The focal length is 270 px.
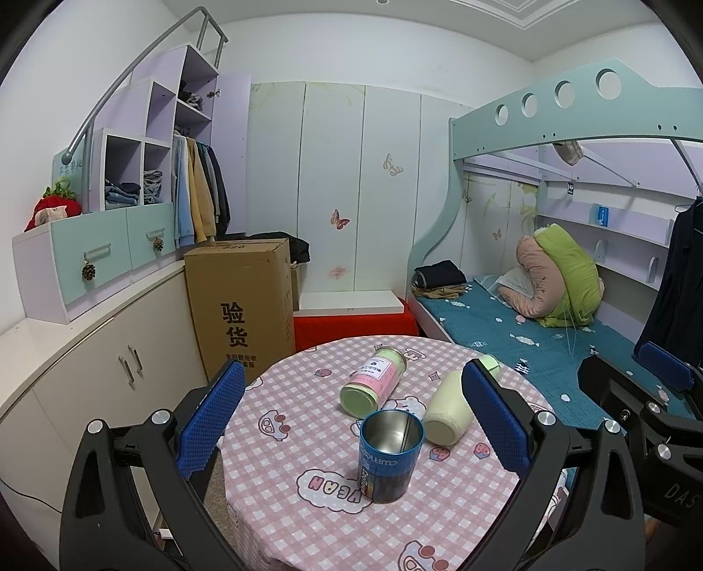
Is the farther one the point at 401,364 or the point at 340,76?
the point at 340,76

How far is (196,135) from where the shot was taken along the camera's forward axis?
4.462 feet

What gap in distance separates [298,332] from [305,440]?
3.928 ft

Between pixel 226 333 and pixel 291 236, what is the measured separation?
2.749 feet

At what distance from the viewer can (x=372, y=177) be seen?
169.3cm

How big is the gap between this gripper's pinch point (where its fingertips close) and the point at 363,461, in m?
0.182

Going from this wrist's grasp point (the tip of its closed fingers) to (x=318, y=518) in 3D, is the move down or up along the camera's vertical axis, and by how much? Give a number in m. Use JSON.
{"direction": "down", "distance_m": 0.232}

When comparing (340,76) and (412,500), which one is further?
(340,76)

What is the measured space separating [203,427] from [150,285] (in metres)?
1.007

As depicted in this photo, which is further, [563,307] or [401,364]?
[563,307]

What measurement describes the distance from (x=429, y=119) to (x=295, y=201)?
1.102 metres

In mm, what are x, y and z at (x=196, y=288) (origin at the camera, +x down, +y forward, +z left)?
(9, 1060, 682)

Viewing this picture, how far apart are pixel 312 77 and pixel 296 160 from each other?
0.626m

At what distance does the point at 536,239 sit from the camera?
1.441 m

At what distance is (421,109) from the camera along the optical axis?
61.49 inches

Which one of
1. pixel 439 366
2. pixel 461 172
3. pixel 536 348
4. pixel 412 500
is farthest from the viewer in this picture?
pixel 461 172

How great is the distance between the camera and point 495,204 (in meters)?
1.816

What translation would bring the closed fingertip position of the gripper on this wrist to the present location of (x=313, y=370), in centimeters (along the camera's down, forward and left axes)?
(13.3, 39.4, 7.5)

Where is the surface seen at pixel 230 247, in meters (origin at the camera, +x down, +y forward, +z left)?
(-0.176, 1.138, 0.551)

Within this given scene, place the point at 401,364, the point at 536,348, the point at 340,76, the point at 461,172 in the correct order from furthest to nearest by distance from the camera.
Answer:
1. the point at 461,172
2. the point at 340,76
3. the point at 536,348
4. the point at 401,364

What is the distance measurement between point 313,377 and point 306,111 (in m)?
1.668

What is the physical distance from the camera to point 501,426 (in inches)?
2.71

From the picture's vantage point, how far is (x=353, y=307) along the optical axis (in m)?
1.638

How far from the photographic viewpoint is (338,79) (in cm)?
144.6

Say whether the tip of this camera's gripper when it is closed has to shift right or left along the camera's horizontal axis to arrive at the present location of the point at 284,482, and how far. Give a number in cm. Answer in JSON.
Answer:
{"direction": "left", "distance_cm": 8.6}

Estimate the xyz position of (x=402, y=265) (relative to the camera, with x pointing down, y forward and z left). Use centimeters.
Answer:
(-15.1, 191.0, -36.0)

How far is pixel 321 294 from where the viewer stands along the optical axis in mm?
1861
